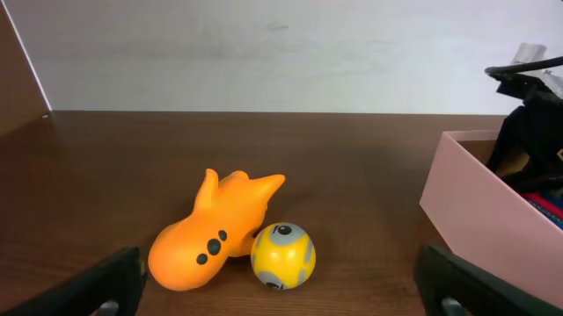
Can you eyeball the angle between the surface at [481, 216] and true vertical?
Around 0°.
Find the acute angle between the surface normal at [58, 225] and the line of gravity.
Around 0°.
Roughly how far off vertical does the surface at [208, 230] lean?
Around 66°.
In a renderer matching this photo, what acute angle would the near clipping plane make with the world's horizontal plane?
Around 58°.
